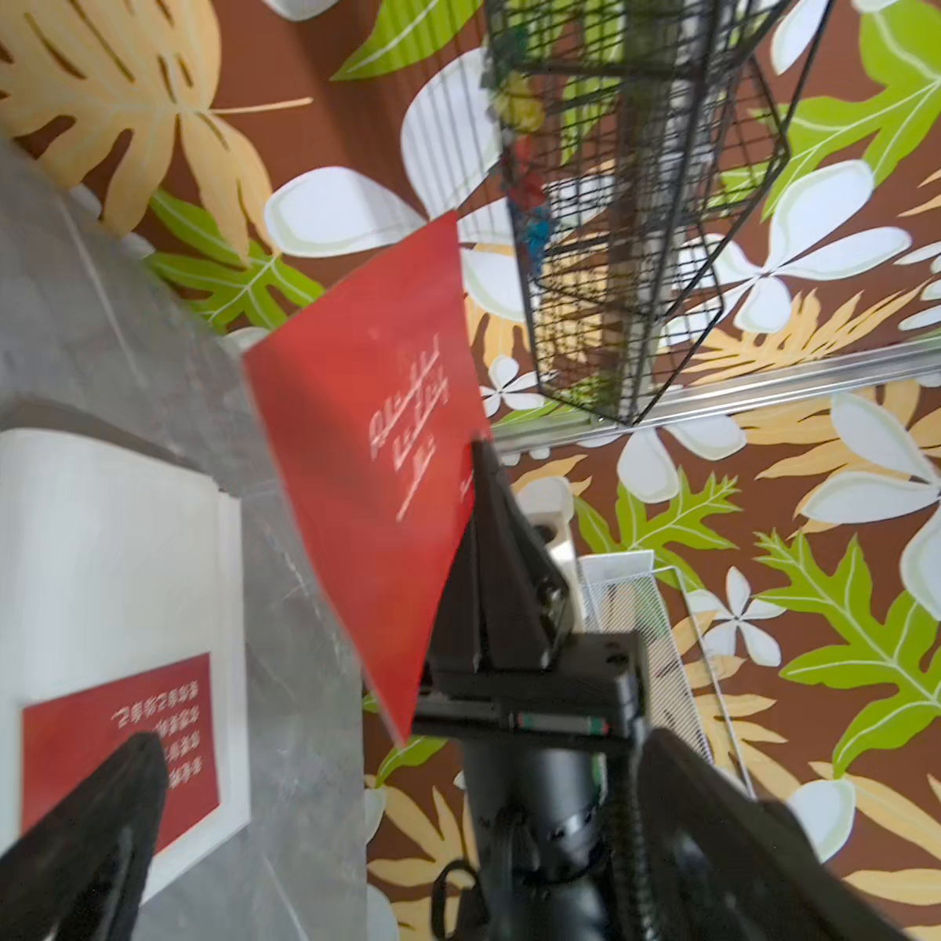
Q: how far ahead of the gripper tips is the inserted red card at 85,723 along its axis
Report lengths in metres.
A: 0.127 m
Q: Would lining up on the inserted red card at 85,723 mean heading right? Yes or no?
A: no
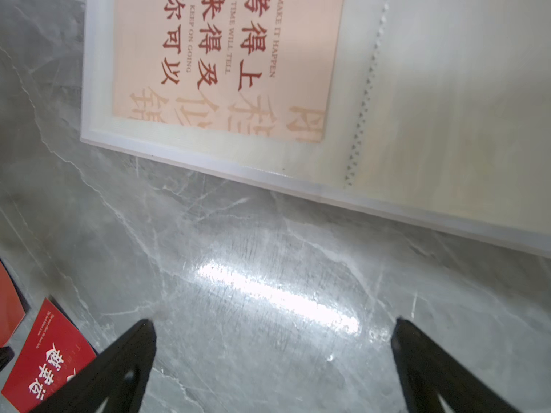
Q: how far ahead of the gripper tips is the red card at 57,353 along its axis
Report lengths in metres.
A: 0.075 m
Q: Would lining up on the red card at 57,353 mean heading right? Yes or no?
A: no
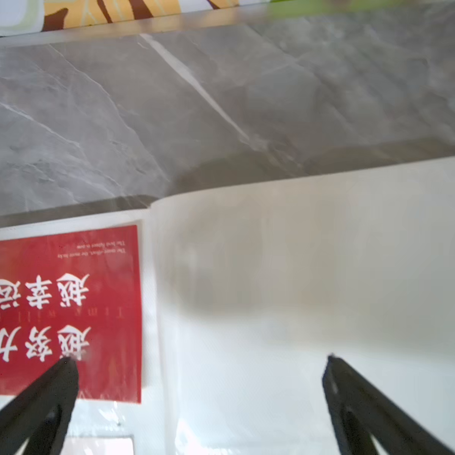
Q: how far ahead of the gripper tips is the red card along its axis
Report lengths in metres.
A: 0.068 m
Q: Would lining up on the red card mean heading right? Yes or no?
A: no
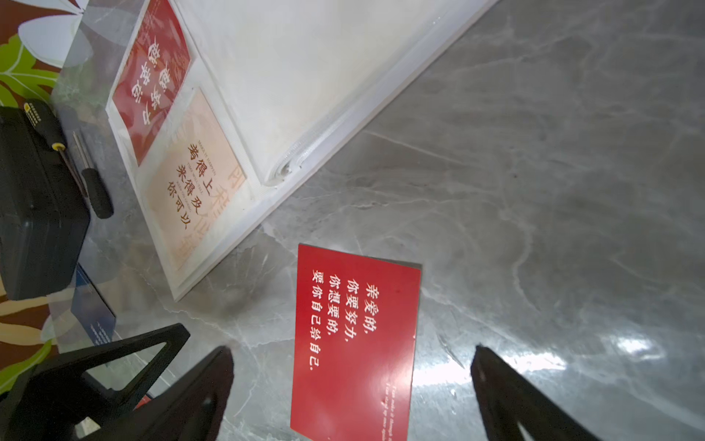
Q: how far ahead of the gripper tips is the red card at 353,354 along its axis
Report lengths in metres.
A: 0.053 m
